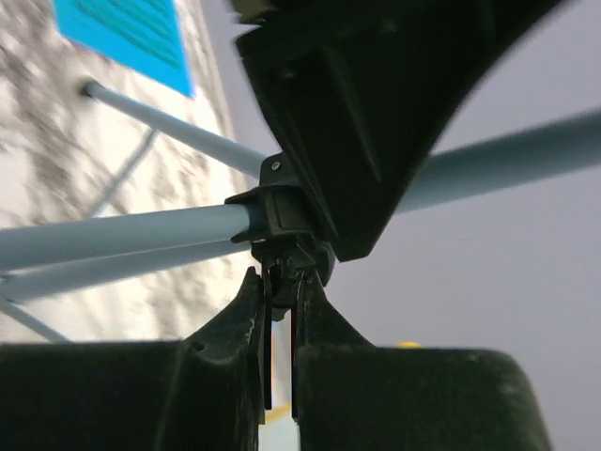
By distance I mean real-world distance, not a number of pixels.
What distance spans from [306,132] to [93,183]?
311 millimetres

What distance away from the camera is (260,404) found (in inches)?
3.42

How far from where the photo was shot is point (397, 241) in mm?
551

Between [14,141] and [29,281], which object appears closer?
[29,281]

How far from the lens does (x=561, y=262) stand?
0.476 m

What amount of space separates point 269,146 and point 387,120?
533 millimetres

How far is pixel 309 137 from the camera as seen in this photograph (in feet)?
0.389

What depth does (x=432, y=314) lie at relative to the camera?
0.539 metres

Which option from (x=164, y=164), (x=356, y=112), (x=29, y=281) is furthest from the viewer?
(x=164, y=164)

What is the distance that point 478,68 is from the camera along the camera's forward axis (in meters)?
0.095

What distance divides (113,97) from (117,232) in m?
0.275

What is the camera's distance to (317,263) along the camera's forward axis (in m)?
0.153

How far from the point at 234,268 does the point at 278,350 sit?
0.170 metres

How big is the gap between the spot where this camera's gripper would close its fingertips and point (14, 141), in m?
0.283

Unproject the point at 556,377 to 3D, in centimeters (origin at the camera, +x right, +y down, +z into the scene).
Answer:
(33.9, 19.9, 48.7)

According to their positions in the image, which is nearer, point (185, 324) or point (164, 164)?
point (185, 324)

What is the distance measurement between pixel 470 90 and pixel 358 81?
0.031 m

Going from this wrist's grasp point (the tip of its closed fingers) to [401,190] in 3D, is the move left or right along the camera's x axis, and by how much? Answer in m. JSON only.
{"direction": "right", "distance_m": 0.039}

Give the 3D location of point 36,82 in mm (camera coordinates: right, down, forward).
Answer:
(-236, -129, 321)

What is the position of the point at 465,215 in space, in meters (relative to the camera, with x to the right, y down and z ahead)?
(0.227, -0.018, 0.514)

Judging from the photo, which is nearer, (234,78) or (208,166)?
(208,166)

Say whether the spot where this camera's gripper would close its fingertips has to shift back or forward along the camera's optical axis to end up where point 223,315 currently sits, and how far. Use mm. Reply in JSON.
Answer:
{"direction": "back", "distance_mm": 55}

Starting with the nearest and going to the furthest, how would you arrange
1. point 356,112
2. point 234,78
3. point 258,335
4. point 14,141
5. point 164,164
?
point 258,335 → point 356,112 → point 14,141 → point 164,164 → point 234,78

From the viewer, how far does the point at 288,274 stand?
0.141m

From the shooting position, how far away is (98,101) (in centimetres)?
38.0

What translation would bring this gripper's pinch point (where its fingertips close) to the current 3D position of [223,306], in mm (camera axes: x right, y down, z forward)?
(-104, 88, 355)
